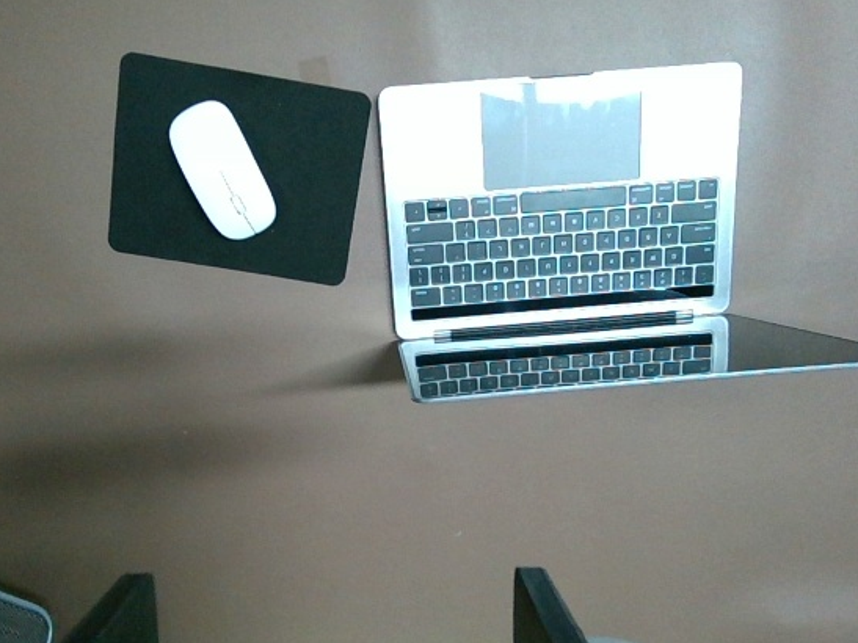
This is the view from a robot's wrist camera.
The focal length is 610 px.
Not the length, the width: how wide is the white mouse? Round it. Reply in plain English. To grasp the white mouse, the gripper must open about 0.06 m.
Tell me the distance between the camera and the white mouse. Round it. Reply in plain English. The camera sees the white mouse at a depth of 0.48 m.
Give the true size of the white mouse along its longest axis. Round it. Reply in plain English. The longest side of the white mouse is approximately 0.11 m.
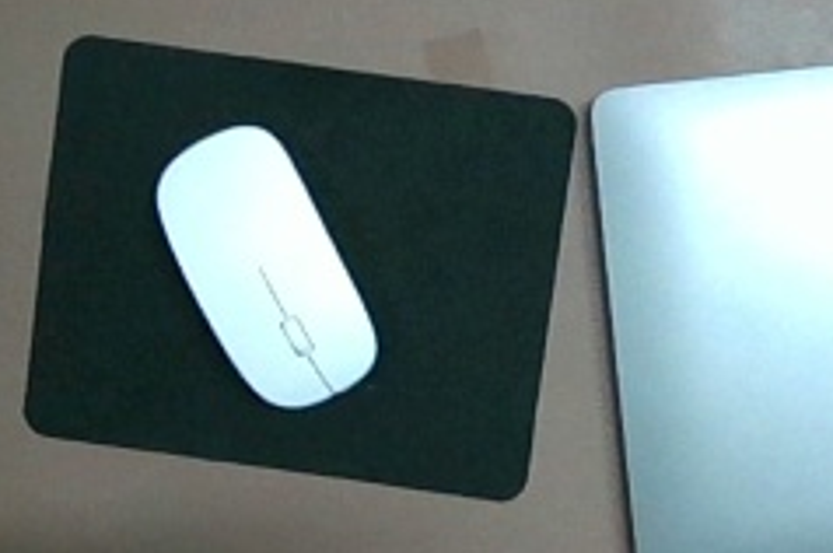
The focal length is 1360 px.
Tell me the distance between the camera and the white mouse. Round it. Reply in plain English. The camera sees the white mouse at a depth of 0.52 m.
